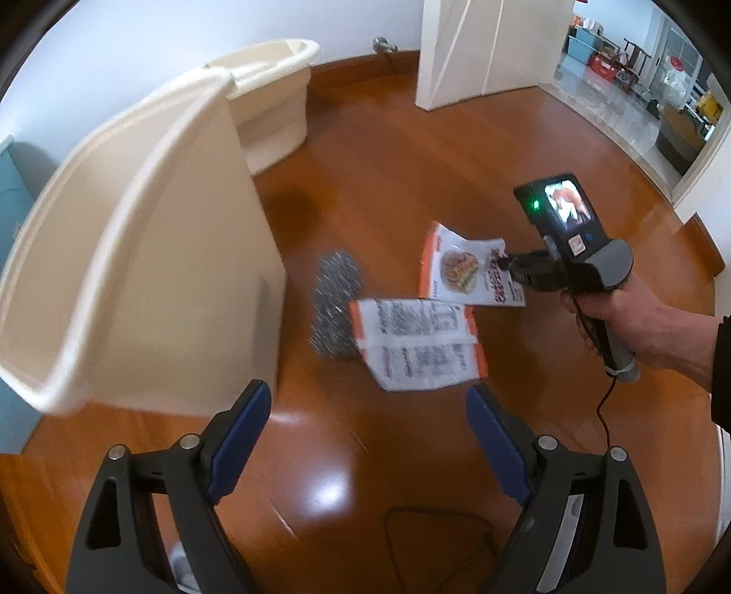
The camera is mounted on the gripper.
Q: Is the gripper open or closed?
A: The gripper is open.
Q: What is the distance between the camera and pixel 291,213, in mm?
A: 408
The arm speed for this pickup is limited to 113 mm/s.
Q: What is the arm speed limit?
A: 113 mm/s
Q: More than 100 mm between the camera and the bag at 462,270? Yes or no?
A: Yes
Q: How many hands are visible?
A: One hand
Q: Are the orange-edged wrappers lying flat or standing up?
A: They are lying flat on the floor.
Q: does the cream bin at 151,256 exceed 200 mm in distance from the camera
Yes or no?
A: No
